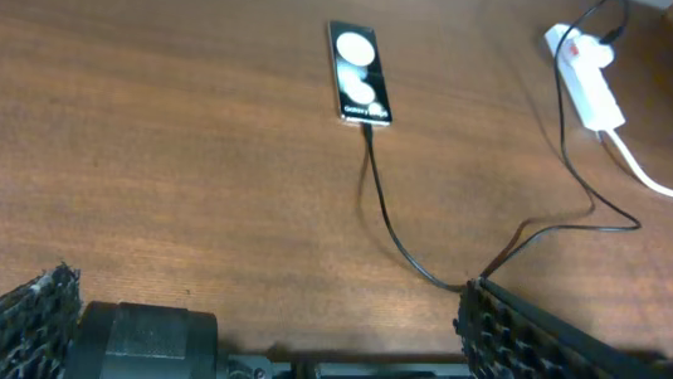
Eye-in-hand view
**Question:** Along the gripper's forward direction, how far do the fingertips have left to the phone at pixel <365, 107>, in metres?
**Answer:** 0.418 metres.

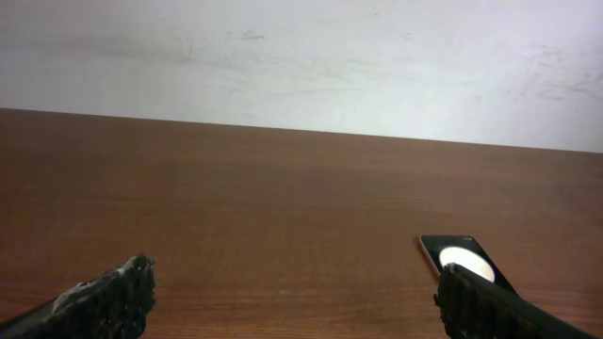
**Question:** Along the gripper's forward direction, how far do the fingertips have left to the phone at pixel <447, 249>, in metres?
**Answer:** 0.208 metres.

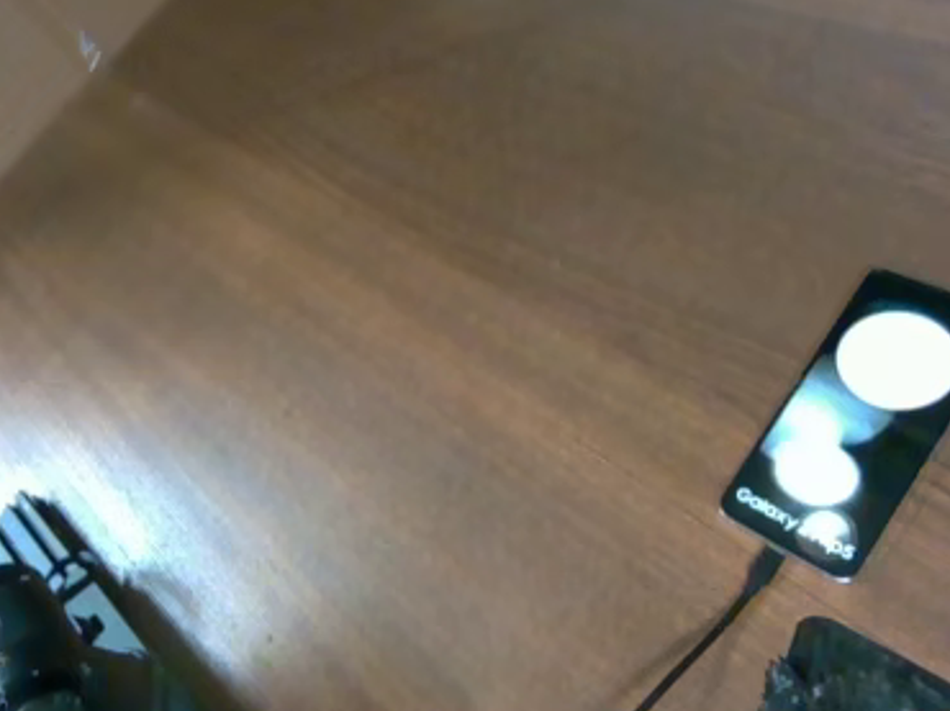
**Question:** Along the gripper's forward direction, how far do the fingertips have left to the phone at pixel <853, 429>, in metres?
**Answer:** 0.297 metres.

